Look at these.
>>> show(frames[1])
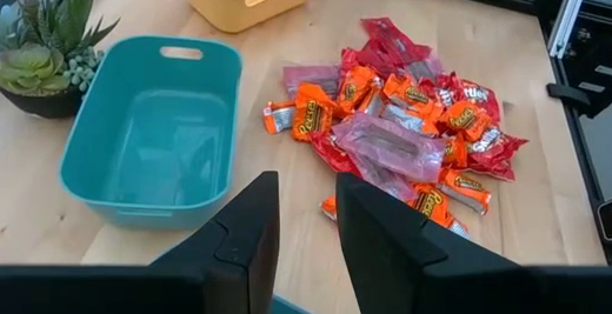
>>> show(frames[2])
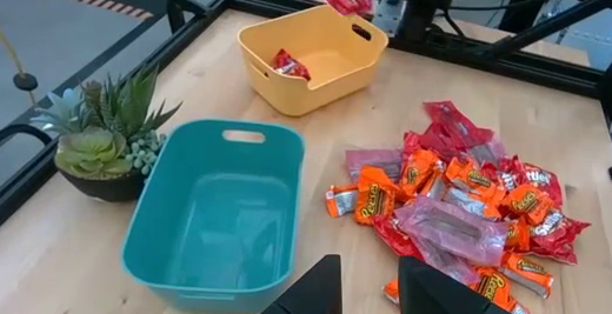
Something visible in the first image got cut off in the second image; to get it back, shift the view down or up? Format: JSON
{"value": "down"}
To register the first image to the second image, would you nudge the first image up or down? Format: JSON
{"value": "down"}
